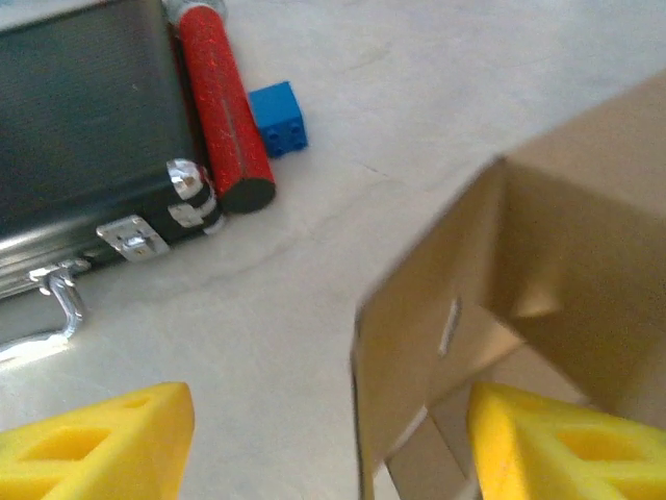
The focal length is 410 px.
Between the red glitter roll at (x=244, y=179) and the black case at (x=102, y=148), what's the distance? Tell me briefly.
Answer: About 8.3cm.
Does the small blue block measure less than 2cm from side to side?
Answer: No
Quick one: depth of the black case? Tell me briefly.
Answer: Estimated at 23.7cm.
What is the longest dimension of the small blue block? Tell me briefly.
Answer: Roughly 4.9cm.
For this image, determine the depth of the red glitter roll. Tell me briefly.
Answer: Around 25.3cm.
